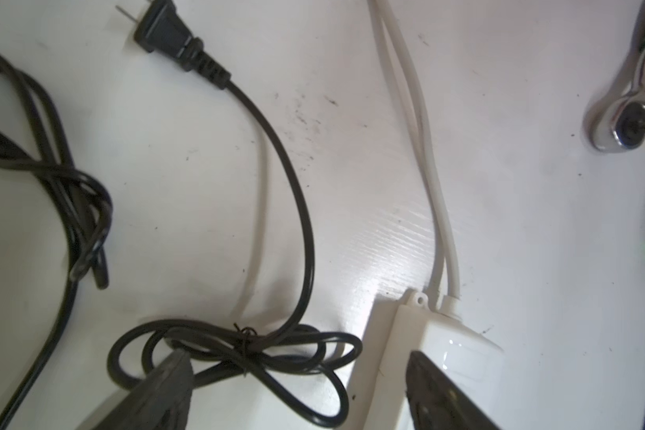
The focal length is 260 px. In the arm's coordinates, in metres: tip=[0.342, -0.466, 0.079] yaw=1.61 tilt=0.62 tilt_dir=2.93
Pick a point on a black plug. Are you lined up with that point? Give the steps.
Black plug: at (161, 33)
Where the gripper would land, going straight down: (285, 333)
Offset right in the picture: about -0.062 m
Offset up in the picture: about 0.142 m
Picture right, in the arm's axes = (cos(yaw), sin(yaw)) = (cos(1.61), sin(1.61)) = (-0.039, 0.999)
Picture up, in the arm's axes = (-sin(yaw), cos(yaw)) = (-0.999, -0.039)
Move = offset right * picture right + offset up * picture up = -0.062 * (-0.039, 0.999) + 0.142 * (-0.999, -0.039) = (-0.139, -0.067) m
Target = tip + move = (0.342, -0.466) + (-0.139, -0.067) = (0.203, -0.533) m
Length of the move = sqrt((-0.139)^2 + (-0.067)^2) = 0.154 m
Lined up (within 0.02 m)? 0.154 >= 0.02, so no
